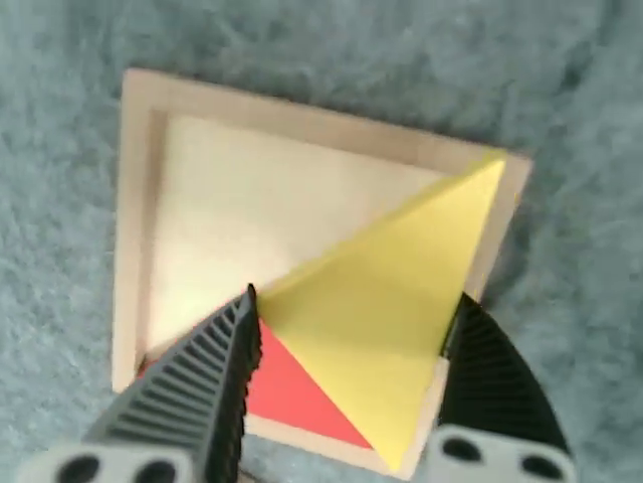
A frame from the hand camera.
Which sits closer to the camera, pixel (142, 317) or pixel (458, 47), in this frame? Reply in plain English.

Between pixel (142, 317) and pixel (458, 47), the lens is nearest to pixel (458, 47).

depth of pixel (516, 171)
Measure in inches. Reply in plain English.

From the viewpoint of this photo, pixel (516, 171) is 5.1 inches away.

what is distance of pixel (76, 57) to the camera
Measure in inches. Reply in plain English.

Pixel (76, 57) lies at roughly 5.9 inches from the camera.

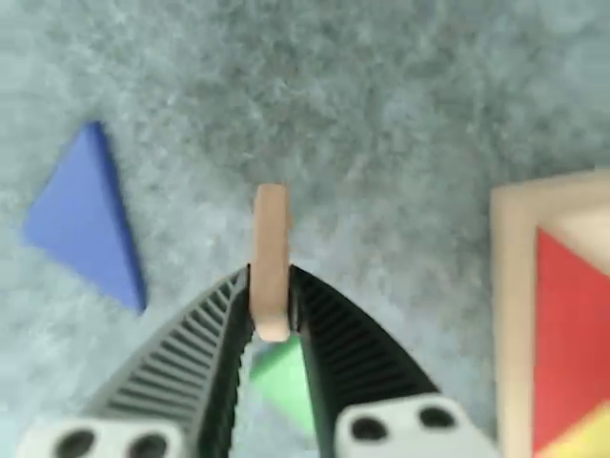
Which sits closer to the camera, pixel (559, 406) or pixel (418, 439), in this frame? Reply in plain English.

Between pixel (559, 406) and pixel (418, 439), the lens is nearest to pixel (418, 439).

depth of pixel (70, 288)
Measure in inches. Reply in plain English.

From the viewpoint of this photo, pixel (70, 288) is 6.2 inches away.

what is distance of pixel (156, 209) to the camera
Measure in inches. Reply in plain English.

Pixel (156, 209) lies at roughly 5.6 inches from the camera.

